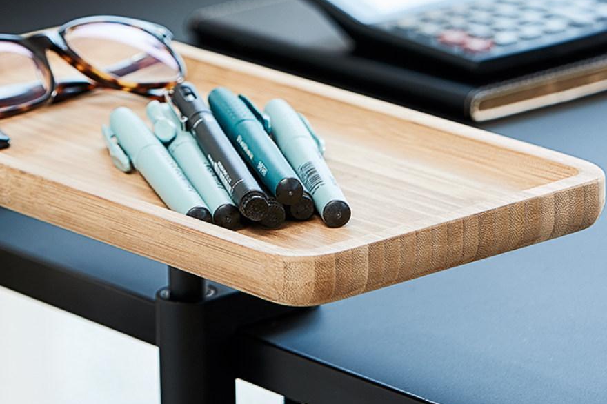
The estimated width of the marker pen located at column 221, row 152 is 0.5 inches.
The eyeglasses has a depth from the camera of 45.5 inches.
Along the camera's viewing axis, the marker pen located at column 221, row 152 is 38.5 inches out.
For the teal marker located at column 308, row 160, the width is 0.6 inches.
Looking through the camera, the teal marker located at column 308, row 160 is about 38.4 inches away.
